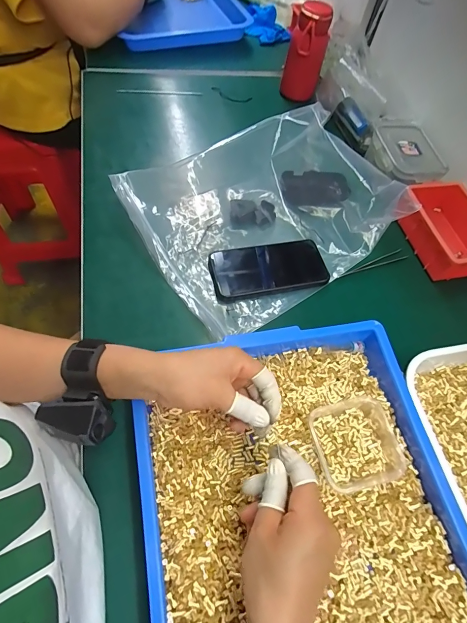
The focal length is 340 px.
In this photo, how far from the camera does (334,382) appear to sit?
0.403 meters

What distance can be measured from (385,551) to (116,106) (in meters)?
0.758

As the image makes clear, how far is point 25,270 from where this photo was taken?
50.15 inches

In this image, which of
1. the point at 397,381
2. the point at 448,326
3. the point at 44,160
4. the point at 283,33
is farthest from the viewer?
the point at 44,160

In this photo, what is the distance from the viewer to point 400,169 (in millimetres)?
528

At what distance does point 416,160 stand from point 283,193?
217 mm

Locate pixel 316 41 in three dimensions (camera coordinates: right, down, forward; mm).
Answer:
(148, -481, 612)

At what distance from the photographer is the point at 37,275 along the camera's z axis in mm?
1293

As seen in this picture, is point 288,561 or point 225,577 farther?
point 225,577

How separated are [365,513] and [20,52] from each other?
1057 millimetres

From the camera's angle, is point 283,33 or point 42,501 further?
point 283,33

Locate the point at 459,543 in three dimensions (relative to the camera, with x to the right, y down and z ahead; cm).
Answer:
(21.1, 21.7, 32.0)

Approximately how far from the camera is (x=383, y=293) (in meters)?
0.506

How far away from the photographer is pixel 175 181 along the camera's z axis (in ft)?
1.648

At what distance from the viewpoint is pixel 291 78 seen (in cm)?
66.2

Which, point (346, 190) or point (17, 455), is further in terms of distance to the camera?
point (346, 190)

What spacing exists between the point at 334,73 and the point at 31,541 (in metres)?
0.805

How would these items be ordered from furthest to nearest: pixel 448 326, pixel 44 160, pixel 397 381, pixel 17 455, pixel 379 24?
1. pixel 44 160
2. pixel 379 24
3. pixel 448 326
4. pixel 397 381
5. pixel 17 455

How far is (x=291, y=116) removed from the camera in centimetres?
53.2

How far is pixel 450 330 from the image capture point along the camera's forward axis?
1.687ft

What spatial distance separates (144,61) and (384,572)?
89.9cm

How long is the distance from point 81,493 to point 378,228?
1.598ft

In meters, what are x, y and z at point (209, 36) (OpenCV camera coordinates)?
(-0.053, -0.592, 0.740)
